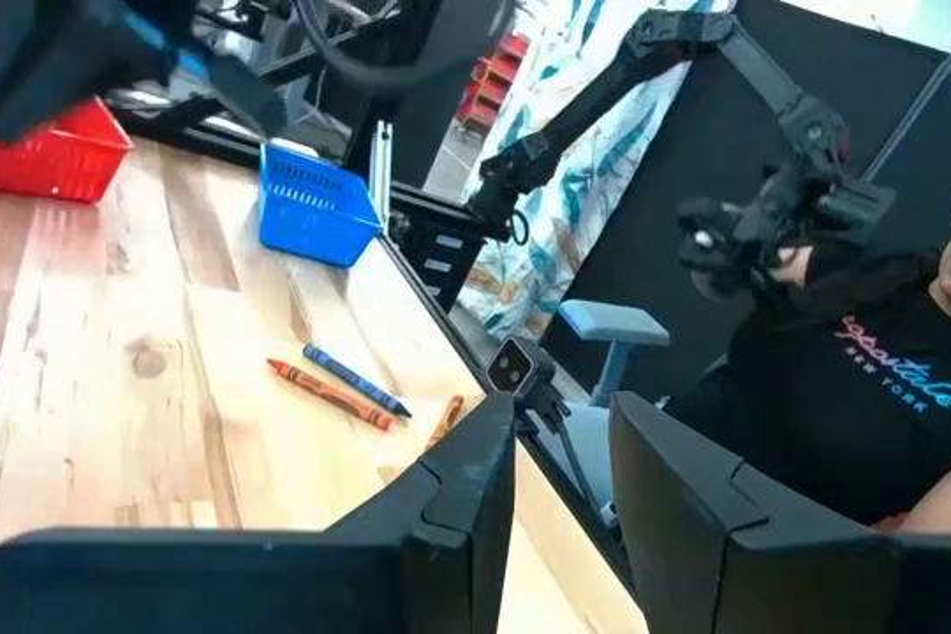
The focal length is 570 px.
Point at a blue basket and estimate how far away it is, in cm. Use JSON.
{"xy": [319, 222], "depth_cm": 53.1}
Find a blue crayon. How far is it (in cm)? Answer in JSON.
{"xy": [314, 353], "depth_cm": 41.8}
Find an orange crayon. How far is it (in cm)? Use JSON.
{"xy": [323, 390], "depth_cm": 38.7}
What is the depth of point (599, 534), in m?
0.396
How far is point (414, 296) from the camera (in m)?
0.600
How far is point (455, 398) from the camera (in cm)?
46.1
